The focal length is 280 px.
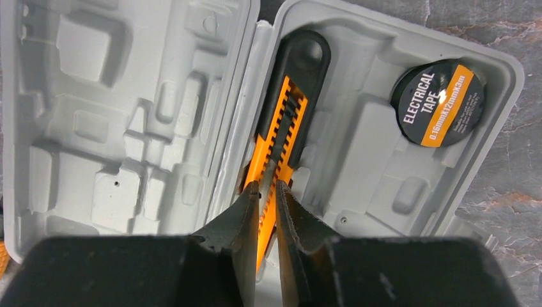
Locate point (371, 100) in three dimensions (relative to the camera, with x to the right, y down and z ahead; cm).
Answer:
(5.6, -2.9, 15.0)

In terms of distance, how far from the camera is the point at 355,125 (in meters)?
0.156

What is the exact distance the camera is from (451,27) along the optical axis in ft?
0.473

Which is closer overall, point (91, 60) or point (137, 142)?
point (91, 60)

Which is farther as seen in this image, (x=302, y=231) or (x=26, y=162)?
(x=26, y=162)

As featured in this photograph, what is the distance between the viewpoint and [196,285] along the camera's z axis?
3.8 centimetres

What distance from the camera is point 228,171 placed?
15.5 centimetres

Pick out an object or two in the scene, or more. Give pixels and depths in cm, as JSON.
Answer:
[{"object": "grey case", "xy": [103, 109], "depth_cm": 16.4}, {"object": "tape roll", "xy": [440, 103], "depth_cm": 13.8}, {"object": "knife", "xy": [284, 122], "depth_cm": 14.5}]

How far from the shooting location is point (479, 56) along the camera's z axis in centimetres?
13.6

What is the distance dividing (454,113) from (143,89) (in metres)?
0.170

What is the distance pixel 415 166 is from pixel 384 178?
19mm

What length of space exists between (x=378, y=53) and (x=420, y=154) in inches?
2.53

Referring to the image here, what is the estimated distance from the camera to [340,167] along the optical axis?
16.4 centimetres

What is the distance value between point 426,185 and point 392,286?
0.161 m

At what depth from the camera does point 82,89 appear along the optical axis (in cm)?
16.2

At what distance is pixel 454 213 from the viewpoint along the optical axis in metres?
0.169

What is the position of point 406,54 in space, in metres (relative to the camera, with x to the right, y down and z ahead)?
(0.069, -0.050, 0.138)
